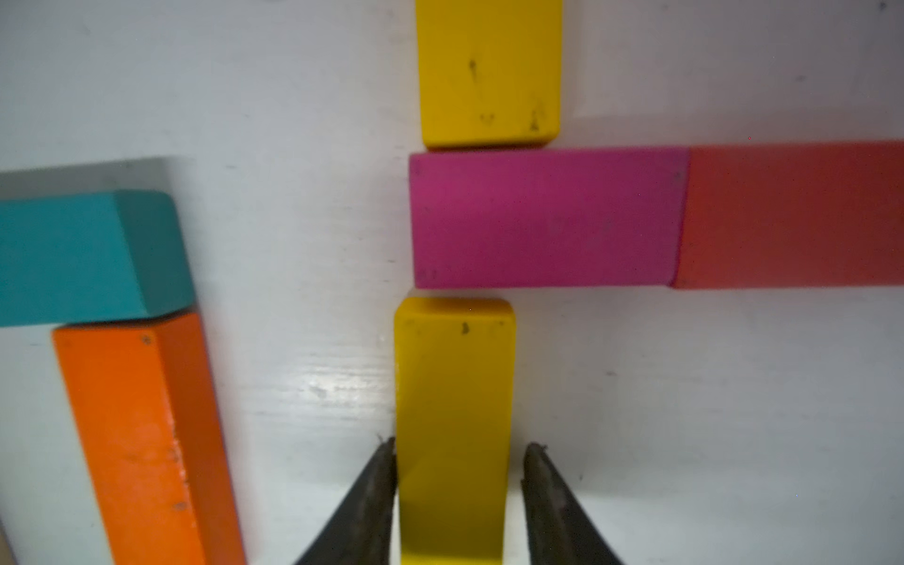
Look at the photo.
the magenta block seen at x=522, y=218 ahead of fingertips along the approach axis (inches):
0.3
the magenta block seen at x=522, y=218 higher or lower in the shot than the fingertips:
higher
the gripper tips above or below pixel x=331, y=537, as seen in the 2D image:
above
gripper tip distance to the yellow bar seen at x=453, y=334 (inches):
1.7
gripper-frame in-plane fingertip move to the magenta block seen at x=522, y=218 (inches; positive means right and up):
(0.4, 2.7)
